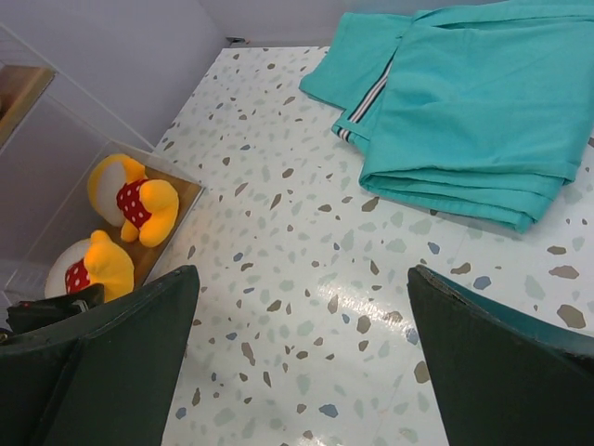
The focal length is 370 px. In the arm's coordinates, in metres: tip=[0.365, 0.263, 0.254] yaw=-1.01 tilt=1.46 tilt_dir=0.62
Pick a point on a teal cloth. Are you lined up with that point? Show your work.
Teal cloth: at (477, 127)
Where the gripper would land if lowered vertically: (421, 373)
Offset right in the image ≈ 0.102 m
Offset up in the image ≈ 0.210 m
Image right, in the arm's axes = (cos(yaw), sin(yaw)) = (cos(-1.01), sin(-1.01)) = (0.532, -0.847)
Image up, in the arm's axes = (-sin(yaw), cos(yaw)) = (0.847, 0.532)
Move = offset right × image right + offset up × image up = 0.102 × (0.532, -0.847) + 0.210 × (0.847, 0.532) = (0.232, 0.025) m
Target = tip + move = (0.365, 0.263) + (0.232, 0.025) = (0.597, 0.288) m
Length of the move = √(0.232² + 0.025²) = 0.233 m
Lined up (within 0.02 m)? 0.233 ≥ 0.02, so no
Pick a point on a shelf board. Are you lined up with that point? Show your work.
Shelf board: at (23, 84)
Where the gripper would land if lowered vertically: (421, 373)
Offset right in the image ≈ -0.325 m
Offset up in the image ≈ 0.281 m
Image right, in the arm's axes = (cos(yaw), sin(yaw)) = (cos(-1.01), sin(-1.01)) = (0.532, -0.847)
Image up, in the arm's axes = (-sin(yaw), cos(yaw)) = (0.847, 0.532)
Move = offset right × image right + offset up × image up = -0.325 × (0.532, -0.847) + 0.281 × (0.847, 0.532) = (0.065, 0.425) m
Target = tip + move = (0.365, 0.263) + (0.065, 0.425) = (0.430, 0.688) m
Length of the move = √(0.065² + 0.425²) = 0.430 m
Lined up (within 0.02 m)? 0.430 ≥ 0.02, so no
